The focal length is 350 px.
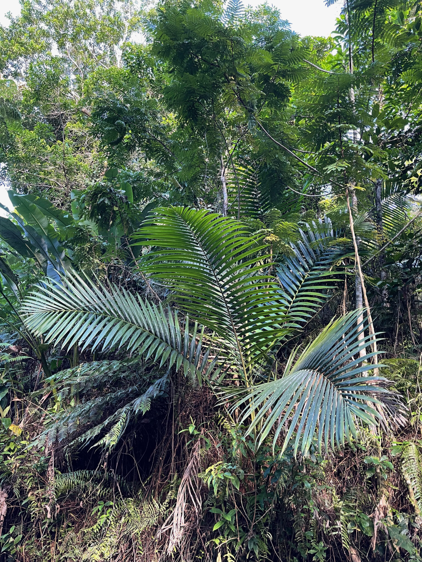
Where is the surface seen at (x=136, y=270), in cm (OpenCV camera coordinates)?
(-44, -6, 207)

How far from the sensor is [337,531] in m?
1.70

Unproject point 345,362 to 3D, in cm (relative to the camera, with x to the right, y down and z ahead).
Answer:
(85, 51, 221)

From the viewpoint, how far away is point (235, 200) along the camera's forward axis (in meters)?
3.32

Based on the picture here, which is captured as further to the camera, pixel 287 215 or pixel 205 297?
pixel 287 215

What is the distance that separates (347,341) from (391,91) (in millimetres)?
2628

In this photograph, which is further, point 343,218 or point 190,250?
point 343,218

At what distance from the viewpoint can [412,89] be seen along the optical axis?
8.45 ft

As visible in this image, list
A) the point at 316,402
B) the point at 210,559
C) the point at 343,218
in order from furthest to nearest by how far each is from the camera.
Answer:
the point at 343,218
the point at 210,559
the point at 316,402

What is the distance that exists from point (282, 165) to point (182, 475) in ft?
7.91

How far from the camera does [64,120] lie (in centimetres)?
768

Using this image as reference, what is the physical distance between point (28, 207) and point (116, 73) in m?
2.75

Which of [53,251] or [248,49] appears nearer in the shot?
[248,49]

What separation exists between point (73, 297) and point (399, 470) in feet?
6.34

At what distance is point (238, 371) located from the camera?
6.44ft

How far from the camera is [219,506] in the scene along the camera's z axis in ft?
6.09

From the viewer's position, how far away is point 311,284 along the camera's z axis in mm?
2631

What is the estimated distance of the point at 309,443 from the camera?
3.85 feet

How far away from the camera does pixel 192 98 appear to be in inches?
103

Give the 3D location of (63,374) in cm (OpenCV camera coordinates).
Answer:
(-113, 72, 270)

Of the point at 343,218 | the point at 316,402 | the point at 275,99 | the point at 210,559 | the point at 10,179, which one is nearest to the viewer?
the point at 316,402

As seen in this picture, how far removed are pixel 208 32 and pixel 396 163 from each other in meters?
1.98

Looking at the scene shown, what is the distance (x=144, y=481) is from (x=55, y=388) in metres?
1.17
